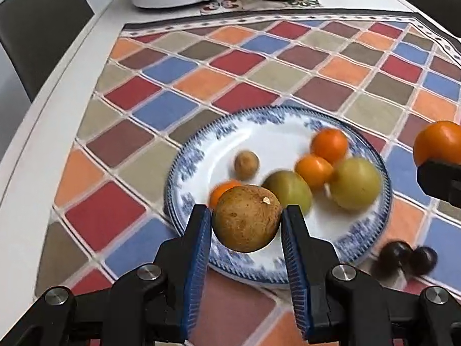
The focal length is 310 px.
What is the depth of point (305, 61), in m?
0.487
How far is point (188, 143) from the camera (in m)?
0.335
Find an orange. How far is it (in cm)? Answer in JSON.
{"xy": [445, 141], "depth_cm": 13.2}
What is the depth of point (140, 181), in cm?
31.5
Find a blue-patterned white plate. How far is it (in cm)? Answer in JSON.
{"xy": [279, 134], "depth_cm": 35.4}
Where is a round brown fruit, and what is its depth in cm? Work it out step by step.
Location: (248, 212)
Endpoints: (237, 251), (254, 185)
Span in pixels = sqrt((254 - 237)^2 + (251 - 185)^2) = 68 px
True span: about 2.7 cm
Distance from the camera = focal length * true span / span in pixels = 310 * 2.7 / 68 = 12.3 cm
